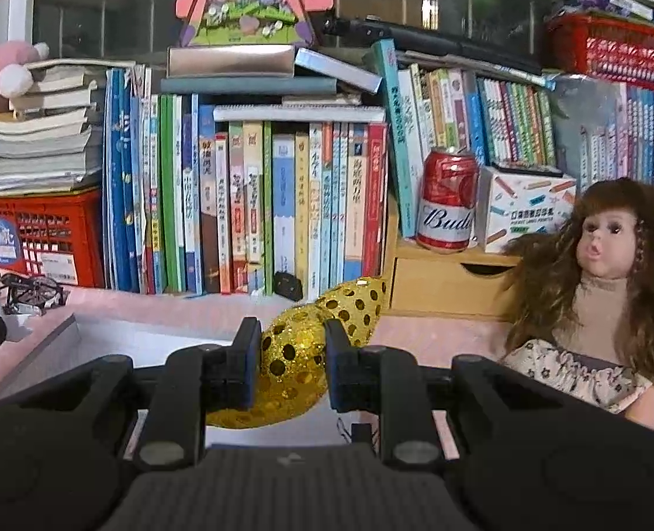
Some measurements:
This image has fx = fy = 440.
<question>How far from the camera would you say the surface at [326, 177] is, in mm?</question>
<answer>522 millimetres</answer>
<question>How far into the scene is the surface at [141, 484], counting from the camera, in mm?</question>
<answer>49 millimetres</answer>
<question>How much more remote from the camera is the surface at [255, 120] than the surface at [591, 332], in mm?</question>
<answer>140 millimetres</answer>
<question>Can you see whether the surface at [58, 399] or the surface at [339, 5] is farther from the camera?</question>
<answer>the surface at [339, 5]</answer>
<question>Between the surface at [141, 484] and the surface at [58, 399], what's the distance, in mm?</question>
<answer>34 millimetres</answer>
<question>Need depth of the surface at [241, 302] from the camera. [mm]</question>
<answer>558 millimetres</answer>
